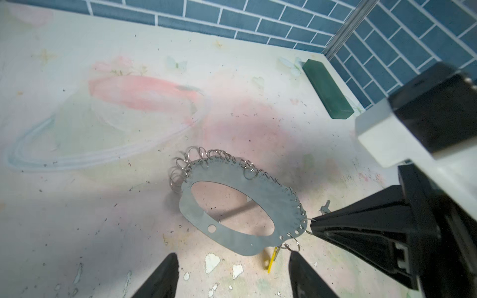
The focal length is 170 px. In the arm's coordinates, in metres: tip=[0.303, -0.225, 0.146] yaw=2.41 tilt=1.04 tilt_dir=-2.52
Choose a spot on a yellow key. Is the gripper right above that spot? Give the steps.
Yellow key: at (272, 260)
Where the gripper would land: (191, 266)
Offset right in the image ≈ 0.108 m
Offset up in the image ≈ 0.006 m
Image right, in the arm's axes = (cos(yaw), sin(yaw)) = (cos(2.41), sin(2.41)) = (-0.744, 0.668)
Image up, in the arm's axes = (-sin(yaw), cos(yaw)) = (-0.668, -0.744)
Move = offset right × image right + offset up × image up = 0.108 × (-0.744, 0.668) + 0.006 × (-0.668, -0.744) = (-0.084, 0.068) m
Goal = tip + move = (0.303, -0.225) + (-0.084, 0.068) = (0.219, -0.157) m
Length of the move = √((-0.084)² + 0.068²) = 0.108 m
Lined up (within 0.02 m)? 0.108 ≥ 0.02, so no
